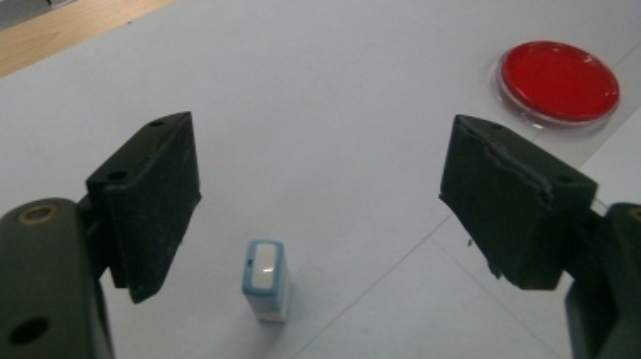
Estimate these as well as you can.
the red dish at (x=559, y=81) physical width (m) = 0.079
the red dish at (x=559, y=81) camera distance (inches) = 10.1
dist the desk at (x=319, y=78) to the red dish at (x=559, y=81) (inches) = 6.7
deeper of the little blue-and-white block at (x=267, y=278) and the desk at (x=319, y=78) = desk
